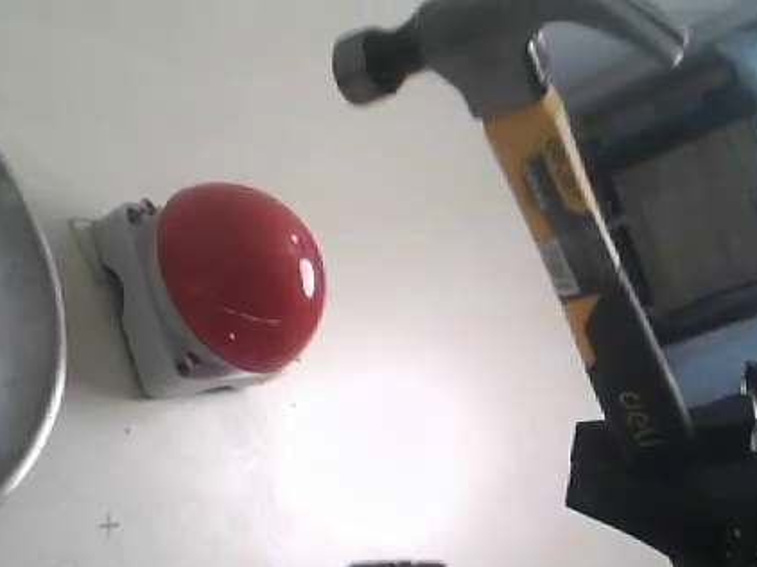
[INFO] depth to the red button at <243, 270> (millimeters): 372
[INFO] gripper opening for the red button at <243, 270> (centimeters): 6.8
